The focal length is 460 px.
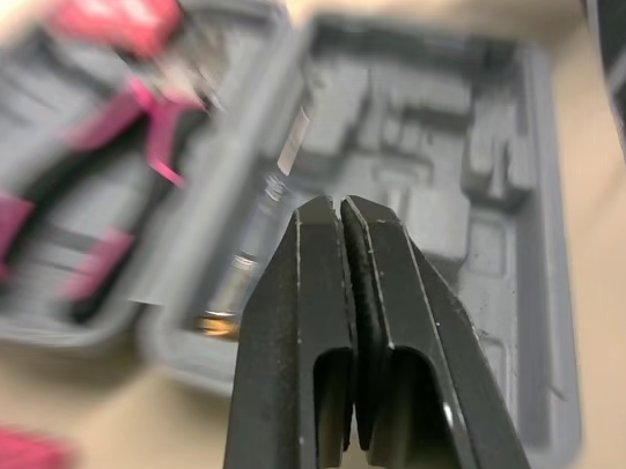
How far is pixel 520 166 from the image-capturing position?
0.181 m

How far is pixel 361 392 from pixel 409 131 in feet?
0.510

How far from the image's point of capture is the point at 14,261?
0.516ft

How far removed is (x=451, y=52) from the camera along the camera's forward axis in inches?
8.96

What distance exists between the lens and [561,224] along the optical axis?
0.528ft

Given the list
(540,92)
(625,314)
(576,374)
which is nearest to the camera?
(576,374)

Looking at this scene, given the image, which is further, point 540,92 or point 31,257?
point 540,92

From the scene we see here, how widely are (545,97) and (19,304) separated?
225 millimetres

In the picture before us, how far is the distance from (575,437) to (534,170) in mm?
105

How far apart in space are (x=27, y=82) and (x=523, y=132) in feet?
0.767

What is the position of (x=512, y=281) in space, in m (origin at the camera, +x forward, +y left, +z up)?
(0.155, -0.068, -0.016)

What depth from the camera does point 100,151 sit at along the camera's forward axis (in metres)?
0.181

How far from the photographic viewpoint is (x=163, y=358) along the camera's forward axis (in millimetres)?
127

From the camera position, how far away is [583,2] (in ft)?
0.950

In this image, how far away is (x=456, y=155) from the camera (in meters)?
0.193

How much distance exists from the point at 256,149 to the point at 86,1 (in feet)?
0.453

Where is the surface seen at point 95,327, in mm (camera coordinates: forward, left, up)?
(138, 66, -28)

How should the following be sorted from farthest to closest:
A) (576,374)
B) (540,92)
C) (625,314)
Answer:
1. (540,92)
2. (625,314)
3. (576,374)

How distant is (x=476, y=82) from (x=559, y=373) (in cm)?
15.3

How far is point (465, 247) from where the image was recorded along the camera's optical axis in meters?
0.152

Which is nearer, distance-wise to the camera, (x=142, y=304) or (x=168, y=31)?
(x=142, y=304)

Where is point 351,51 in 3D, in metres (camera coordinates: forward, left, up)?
(0.237, -0.020, 0.096)

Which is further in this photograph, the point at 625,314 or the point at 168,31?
the point at 168,31
